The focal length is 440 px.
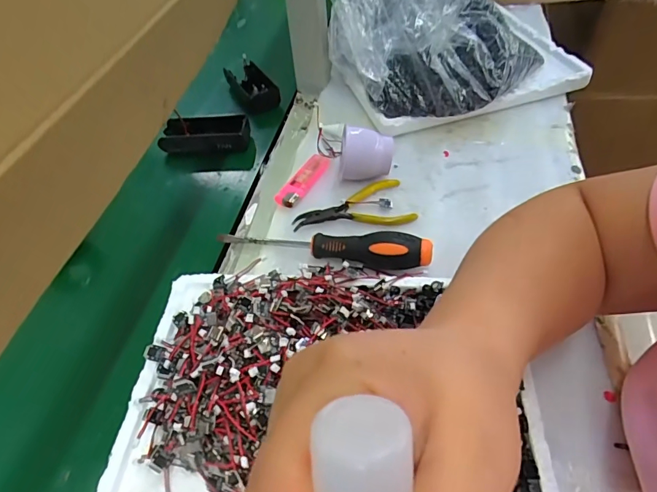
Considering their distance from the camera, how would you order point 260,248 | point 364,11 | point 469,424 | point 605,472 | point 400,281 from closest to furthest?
1. point 469,424
2. point 605,472
3. point 400,281
4. point 260,248
5. point 364,11

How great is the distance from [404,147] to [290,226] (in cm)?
16.7

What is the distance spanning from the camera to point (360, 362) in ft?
0.405

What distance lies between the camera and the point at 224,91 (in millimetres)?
623

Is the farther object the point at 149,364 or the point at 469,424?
the point at 149,364

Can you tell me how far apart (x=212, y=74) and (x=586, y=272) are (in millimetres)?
550

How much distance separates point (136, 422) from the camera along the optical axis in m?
0.294

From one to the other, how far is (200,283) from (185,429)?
0.129 meters

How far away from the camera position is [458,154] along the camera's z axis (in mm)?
481

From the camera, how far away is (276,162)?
0.498m

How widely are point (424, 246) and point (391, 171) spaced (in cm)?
14.0

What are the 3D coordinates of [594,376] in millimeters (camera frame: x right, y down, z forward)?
(191, 94, 313)

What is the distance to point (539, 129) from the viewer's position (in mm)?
509

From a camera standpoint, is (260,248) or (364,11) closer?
(260,248)

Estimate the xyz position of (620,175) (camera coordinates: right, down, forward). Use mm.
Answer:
(198, -48, 296)

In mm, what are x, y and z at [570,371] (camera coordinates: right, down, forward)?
(174, 91, 315)

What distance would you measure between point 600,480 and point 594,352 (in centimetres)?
8.9

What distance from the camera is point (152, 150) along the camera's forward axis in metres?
0.520

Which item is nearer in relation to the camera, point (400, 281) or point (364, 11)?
point (400, 281)

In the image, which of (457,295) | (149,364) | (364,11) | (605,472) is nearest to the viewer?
(457,295)

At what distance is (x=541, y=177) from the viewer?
1.513 feet

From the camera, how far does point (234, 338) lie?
0.287m

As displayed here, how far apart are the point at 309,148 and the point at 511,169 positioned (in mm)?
226
